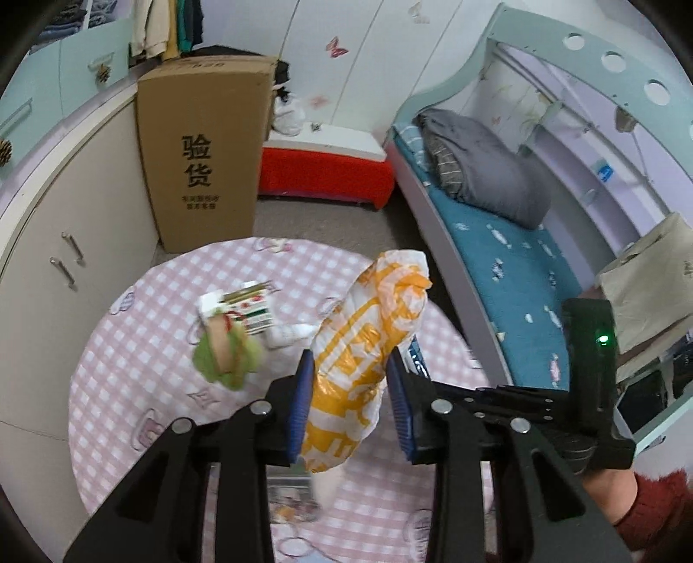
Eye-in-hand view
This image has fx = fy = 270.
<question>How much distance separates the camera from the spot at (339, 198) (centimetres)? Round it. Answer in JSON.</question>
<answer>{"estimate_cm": 149}</answer>
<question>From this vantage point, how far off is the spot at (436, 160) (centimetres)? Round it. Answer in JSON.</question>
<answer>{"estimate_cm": 119}</answer>
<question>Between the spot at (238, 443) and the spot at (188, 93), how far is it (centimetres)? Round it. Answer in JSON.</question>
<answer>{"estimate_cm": 88}</answer>
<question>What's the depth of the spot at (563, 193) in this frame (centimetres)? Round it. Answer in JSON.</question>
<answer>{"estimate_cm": 142}</answer>
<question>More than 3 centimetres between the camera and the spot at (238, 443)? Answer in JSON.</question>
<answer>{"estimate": true}</answer>
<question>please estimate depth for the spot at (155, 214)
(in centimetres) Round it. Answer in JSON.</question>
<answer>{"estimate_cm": 86}</answer>
